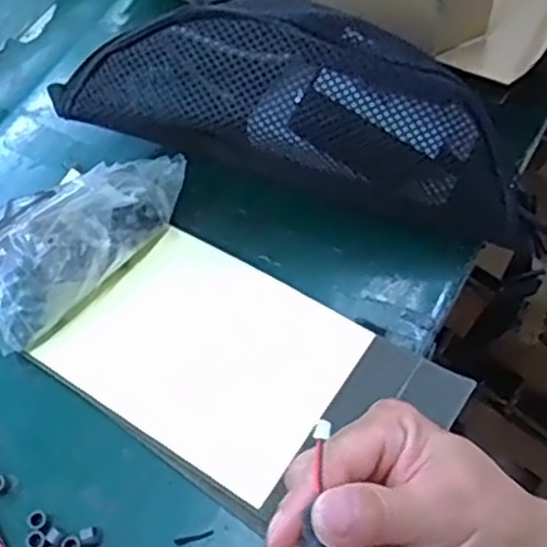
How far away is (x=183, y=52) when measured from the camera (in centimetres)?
44.0

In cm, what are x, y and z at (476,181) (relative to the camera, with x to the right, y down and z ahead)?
(11.6, -5.2, 43.6)

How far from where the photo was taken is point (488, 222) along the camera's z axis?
1.448ft

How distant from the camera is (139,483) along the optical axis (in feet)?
1.306

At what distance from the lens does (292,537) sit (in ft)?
0.859

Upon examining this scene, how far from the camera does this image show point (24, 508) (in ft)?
1.295

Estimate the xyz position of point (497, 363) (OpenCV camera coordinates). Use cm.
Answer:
(27.8, 11.3, 93.9)

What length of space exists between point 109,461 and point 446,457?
199mm

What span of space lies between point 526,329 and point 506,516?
57.6cm

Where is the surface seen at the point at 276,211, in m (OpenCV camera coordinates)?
(0.002, -0.039, 0.479)

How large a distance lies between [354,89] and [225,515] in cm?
24.1

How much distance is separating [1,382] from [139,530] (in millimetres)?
129

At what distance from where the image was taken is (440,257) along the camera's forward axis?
45.2cm

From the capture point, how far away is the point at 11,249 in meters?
0.414

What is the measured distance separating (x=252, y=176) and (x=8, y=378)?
7.77 inches

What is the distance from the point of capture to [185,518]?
385 millimetres

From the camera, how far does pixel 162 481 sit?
39.7 centimetres

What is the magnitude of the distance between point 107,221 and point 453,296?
0.209 m
